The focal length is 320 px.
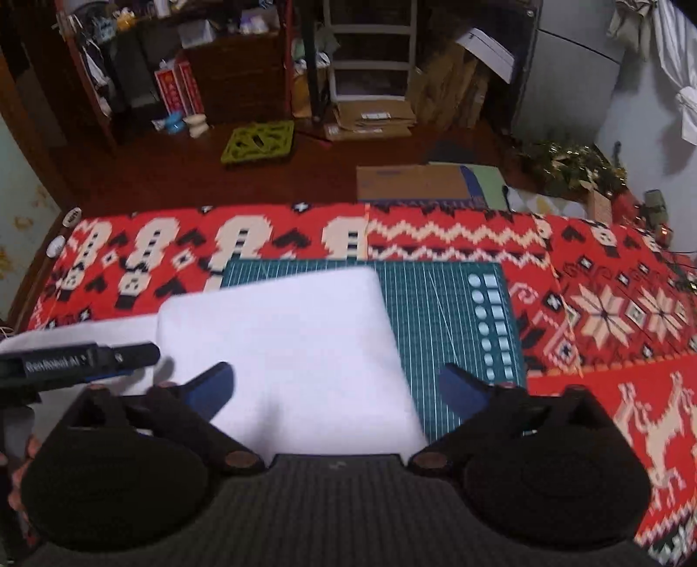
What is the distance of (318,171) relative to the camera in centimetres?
123.6

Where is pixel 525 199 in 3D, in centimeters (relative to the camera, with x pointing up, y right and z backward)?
(36.3, 73.4, -109.3)

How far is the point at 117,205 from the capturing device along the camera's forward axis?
4.098ft

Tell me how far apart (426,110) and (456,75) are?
262 millimetres

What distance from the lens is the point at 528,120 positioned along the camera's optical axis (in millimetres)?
1207

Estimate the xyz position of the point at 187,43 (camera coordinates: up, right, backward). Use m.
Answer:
(1.246, -0.764, -1.140)

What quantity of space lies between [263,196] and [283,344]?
1000 mm

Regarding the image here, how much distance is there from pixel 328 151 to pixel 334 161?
8.5cm

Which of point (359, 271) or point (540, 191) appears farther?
point (540, 191)

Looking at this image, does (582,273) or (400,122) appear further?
(400,122)

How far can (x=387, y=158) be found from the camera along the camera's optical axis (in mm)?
1264

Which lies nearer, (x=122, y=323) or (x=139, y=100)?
(x=122, y=323)

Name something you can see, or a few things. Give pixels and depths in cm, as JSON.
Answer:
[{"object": "green cutting mat", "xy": [436, 301], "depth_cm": 32.3}]

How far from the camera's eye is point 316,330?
0.295m

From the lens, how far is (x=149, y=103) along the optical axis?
172.6 cm

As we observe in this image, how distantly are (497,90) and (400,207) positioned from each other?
55.88 inches

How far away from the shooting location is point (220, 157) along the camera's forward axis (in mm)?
1353

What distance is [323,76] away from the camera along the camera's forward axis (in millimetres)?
1266
